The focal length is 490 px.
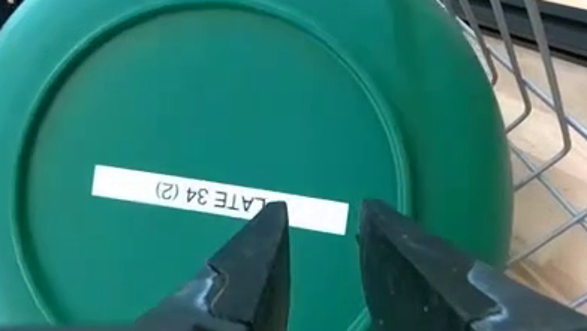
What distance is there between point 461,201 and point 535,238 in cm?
13.8

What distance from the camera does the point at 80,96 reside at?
14.4 cm

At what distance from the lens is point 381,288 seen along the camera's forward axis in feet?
0.30

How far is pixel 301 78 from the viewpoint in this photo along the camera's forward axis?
0.442 ft

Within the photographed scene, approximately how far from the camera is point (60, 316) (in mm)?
144

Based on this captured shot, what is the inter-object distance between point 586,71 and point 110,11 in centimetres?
24.3

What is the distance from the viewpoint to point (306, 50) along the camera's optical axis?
5.29 inches

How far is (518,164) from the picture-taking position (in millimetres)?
266

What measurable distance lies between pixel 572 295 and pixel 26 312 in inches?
8.72

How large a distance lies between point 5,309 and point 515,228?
0.749ft

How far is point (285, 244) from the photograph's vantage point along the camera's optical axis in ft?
0.30

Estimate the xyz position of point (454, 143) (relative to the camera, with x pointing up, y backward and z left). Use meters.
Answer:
(0.006, -0.132, -0.043)

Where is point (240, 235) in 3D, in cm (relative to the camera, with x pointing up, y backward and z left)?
(-1.2, -8.5, 0.9)

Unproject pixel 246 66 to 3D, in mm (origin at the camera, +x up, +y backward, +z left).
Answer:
(28, -136, 13)

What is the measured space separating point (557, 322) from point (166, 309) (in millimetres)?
48

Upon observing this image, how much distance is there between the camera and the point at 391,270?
0.09 meters

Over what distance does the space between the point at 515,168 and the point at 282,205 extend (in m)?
0.21

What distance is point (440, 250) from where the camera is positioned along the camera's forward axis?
0.08 meters
